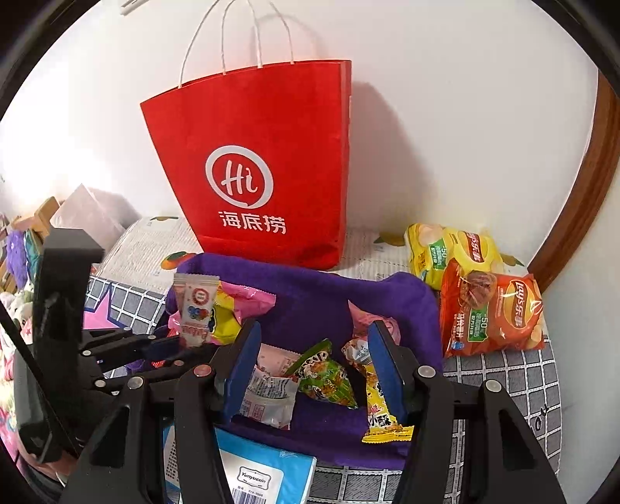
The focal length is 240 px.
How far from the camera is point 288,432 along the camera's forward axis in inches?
7.93

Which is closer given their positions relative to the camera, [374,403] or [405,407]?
[405,407]

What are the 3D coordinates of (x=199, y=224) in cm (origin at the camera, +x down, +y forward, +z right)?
(-5.7, 31.6, -16.8)

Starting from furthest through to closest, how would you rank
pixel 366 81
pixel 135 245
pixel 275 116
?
pixel 135 245
pixel 366 81
pixel 275 116

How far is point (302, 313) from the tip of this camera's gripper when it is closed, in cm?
16.6

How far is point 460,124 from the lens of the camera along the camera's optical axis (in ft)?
0.798

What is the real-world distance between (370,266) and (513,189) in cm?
29.5

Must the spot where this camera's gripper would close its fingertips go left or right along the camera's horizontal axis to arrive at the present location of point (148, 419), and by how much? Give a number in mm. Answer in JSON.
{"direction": "left", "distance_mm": 55}

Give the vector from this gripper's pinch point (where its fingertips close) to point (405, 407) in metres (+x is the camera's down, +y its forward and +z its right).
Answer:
(0.011, -0.065, 0.029)

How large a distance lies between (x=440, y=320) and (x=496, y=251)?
0.180 meters

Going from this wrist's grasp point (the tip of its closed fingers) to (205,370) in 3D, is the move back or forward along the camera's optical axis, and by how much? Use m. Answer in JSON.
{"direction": "back", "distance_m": 0.055}

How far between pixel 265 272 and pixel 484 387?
280 millimetres

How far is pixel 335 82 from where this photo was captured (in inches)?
5.89

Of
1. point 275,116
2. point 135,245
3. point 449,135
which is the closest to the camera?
point 275,116

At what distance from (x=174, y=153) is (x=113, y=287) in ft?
0.944

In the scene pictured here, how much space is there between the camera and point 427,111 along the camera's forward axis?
245 millimetres

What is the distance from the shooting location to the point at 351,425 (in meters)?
0.205

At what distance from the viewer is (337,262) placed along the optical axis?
1.089 ft

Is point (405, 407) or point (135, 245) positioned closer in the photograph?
point (405, 407)

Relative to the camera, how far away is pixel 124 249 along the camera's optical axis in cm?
39.8

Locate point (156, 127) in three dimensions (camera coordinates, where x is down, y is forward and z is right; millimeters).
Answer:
(-153, 191, -178)

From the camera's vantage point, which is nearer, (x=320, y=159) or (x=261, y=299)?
(x=320, y=159)

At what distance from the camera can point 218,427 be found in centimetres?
17.0

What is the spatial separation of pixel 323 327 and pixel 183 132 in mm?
276

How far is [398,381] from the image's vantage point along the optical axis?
7.4 centimetres

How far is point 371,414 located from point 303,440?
7.5 centimetres

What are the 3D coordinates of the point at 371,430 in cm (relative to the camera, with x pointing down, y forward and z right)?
(16.5, 18.9, 5.6)
